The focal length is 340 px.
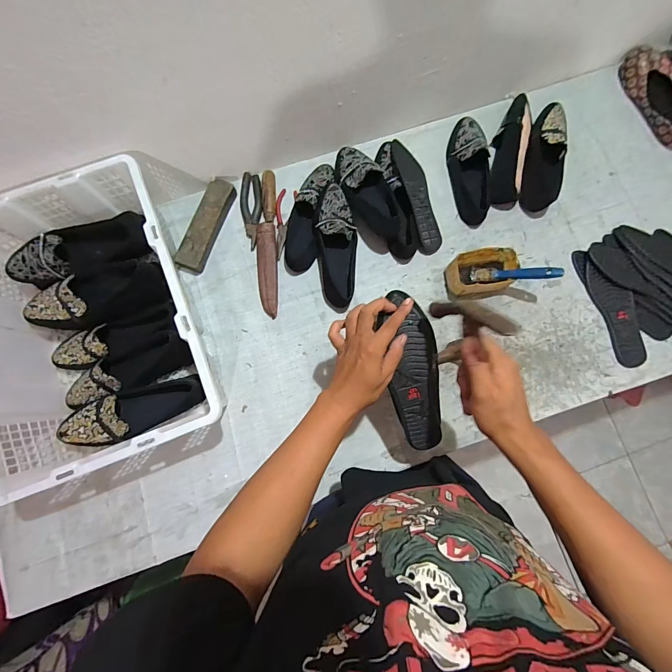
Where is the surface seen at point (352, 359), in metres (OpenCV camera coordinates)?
(0.023, 0.033, 0.488)

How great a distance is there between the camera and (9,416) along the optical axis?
0.562m

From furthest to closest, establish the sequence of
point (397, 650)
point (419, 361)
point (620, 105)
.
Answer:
point (620, 105) → point (419, 361) → point (397, 650)

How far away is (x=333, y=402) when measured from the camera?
461 mm

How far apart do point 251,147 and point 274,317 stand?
35.3cm

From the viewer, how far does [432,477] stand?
53.0 centimetres

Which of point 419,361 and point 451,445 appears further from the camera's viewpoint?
point 451,445

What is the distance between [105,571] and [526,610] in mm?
714

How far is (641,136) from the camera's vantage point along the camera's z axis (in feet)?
2.568

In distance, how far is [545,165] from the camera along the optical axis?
71.5cm

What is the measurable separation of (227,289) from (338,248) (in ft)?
0.824

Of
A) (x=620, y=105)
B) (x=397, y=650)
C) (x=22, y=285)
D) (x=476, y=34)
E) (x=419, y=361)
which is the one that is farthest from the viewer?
(x=620, y=105)

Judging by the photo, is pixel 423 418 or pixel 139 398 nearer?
pixel 423 418

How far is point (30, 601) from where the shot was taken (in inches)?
24.33

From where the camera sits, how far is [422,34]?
593 mm

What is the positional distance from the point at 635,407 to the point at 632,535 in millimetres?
1504

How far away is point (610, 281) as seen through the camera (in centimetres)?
71.7

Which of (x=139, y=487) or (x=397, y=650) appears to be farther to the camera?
(x=139, y=487)

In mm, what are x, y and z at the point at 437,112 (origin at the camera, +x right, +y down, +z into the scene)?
(226, -500, 766)

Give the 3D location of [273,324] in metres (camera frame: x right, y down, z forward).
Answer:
(-0.129, -0.024, 0.710)

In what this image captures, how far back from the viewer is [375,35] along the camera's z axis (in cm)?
57.7

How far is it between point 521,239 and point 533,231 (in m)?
0.036

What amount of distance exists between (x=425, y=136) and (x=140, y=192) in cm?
61.0
